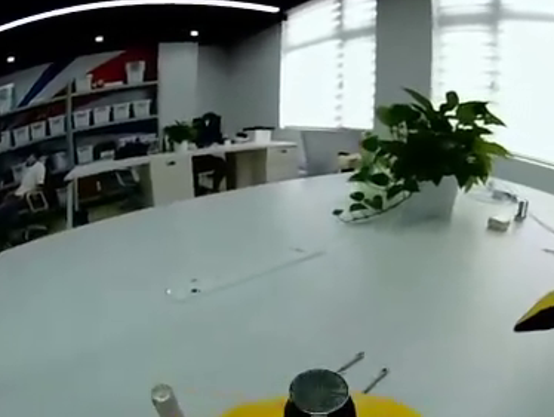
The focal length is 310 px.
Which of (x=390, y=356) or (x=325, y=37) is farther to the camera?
(x=325, y=37)

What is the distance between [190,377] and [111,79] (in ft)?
18.219

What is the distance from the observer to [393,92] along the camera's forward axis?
106.02 inches

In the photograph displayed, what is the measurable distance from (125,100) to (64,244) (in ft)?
15.578

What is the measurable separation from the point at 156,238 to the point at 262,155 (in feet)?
9.108

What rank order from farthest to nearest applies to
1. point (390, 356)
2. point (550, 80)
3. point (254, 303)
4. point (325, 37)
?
point (325, 37)
point (550, 80)
point (254, 303)
point (390, 356)

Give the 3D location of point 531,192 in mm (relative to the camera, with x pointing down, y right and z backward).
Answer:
(-154, 1372, -1307)

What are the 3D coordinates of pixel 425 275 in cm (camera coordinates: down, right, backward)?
(10.9, 25.5, -48.6)

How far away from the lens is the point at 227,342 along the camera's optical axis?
1.147ft

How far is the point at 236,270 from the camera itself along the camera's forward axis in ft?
1.744

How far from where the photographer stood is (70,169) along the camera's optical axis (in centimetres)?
428.8

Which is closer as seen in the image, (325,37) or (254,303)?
(254,303)

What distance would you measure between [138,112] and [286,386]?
532.1cm

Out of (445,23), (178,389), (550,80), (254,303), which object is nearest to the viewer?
(178,389)

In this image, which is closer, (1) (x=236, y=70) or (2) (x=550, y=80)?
(2) (x=550, y=80)

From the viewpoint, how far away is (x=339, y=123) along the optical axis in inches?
137.14

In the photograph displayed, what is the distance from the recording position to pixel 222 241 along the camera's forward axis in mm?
671

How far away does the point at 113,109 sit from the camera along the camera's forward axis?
4458 mm

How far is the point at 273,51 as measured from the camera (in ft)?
14.220

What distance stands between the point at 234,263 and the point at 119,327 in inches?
9.62

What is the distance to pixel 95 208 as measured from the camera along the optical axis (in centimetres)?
415.6

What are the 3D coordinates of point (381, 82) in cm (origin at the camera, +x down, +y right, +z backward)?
(-127.1, 97.5, -279.1)

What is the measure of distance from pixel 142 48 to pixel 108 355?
18.701 ft
